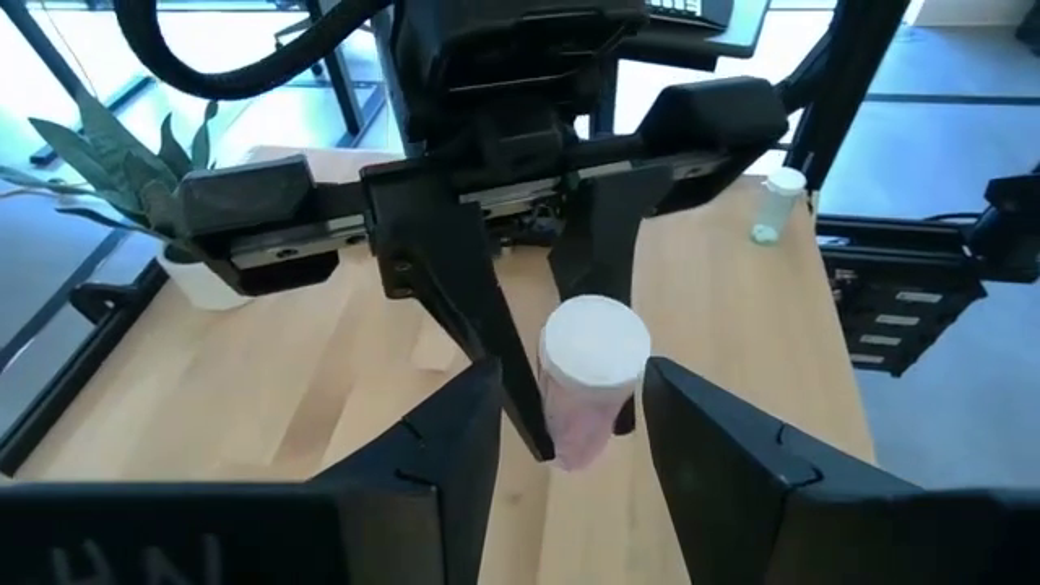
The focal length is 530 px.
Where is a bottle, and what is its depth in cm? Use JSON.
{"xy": [785, 184], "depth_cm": 39.6}
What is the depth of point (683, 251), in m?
0.440
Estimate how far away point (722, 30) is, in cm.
86.0
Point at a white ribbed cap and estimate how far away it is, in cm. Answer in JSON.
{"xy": [593, 350], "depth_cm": 12.9}
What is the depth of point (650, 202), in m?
0.167
